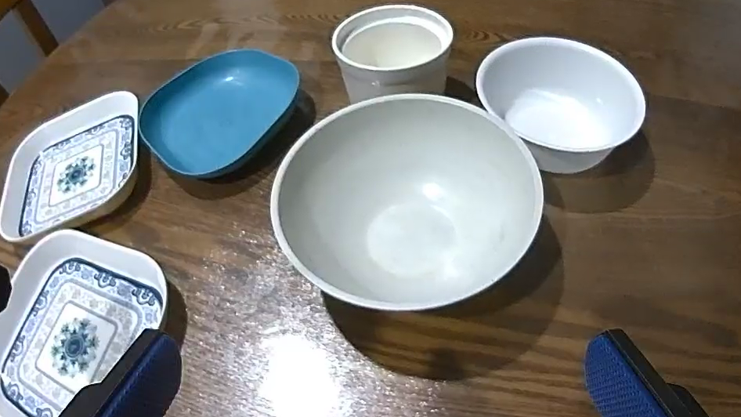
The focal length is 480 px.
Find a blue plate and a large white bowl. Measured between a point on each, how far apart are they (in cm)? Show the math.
Blue plate: pixel (203, 125), depth ≈ 37.8 cm
Large white bowl: pixel (408, 202), depth ≈ 30.3 cm
Offset across the image ≈ 17.6 cm
Depth offset = 37.8 - 30.3 = 7.5 cm
Distance = √(offset across the image² + depth offset²) = √(17.6² + 7.5²) = 19.1 cm
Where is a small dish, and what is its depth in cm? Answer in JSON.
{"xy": [73, 170], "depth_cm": 36.4}
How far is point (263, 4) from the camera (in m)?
0.507
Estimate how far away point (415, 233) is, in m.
0.291
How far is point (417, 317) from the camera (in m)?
0.264
